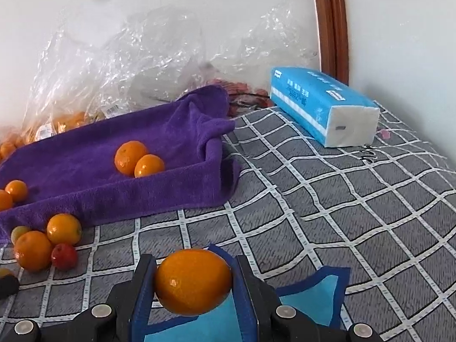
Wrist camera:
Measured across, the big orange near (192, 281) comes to 3.2 centimeters.
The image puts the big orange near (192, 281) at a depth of 9.8 centimeters.
